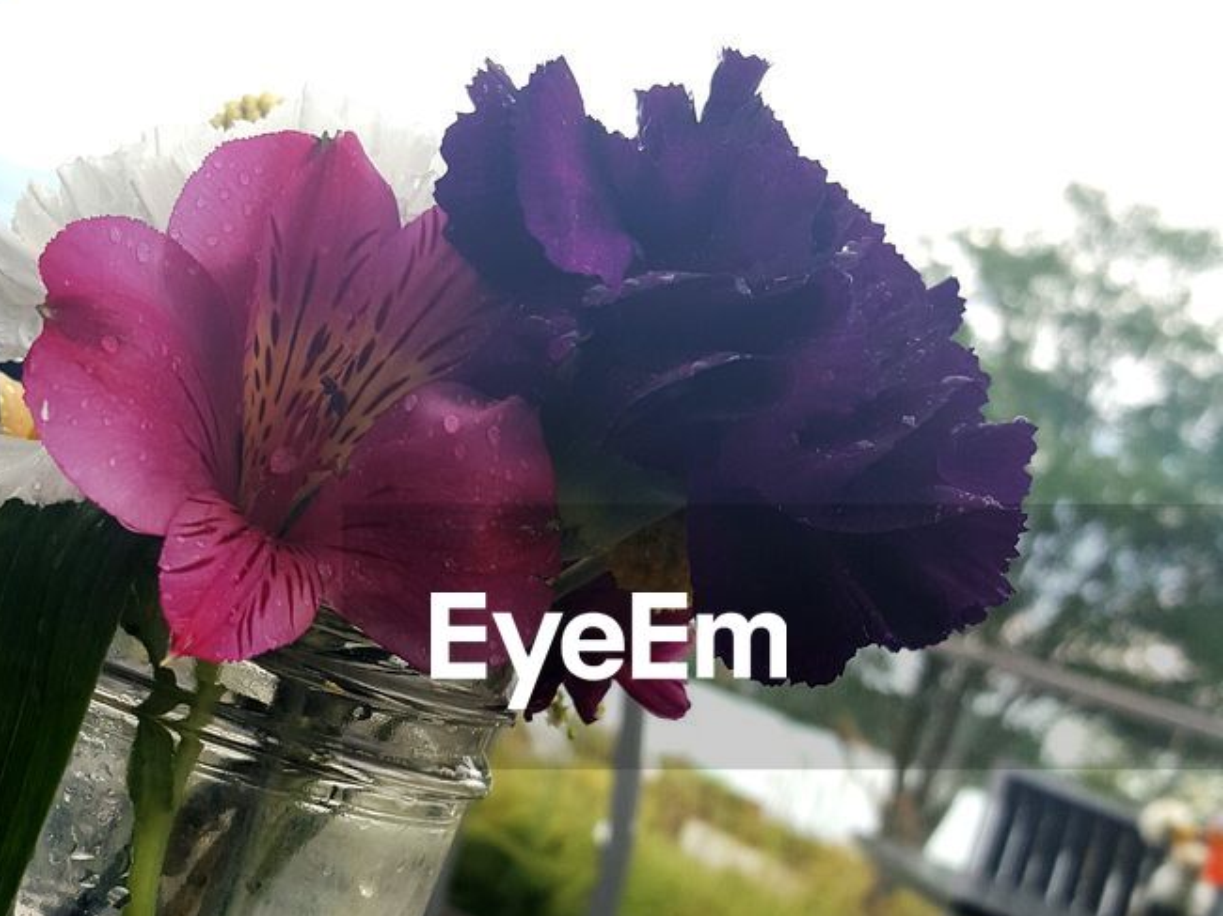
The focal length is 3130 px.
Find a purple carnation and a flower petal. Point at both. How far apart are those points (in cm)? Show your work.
Purple carnation: pixel (746, 360), depth ≈ 29.2 cm
Flower petal: pixel (341, 324), depth ≈ 30.0 cm
Difference across the image ≈ 3.9 cm
Depth difference = 30.0 − 29.2 = 0.8 cm
Distance = √(difference across the image² + depth difference²) = √(3.9² + 0.8²) = 4.0 cm
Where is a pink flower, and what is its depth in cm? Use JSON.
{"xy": [290, 403], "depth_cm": 29.7}
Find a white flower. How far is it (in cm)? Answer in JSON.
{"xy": [145, 200], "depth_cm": 30.5}
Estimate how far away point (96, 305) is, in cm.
28.6
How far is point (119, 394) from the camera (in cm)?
28.4
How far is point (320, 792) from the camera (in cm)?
32.7
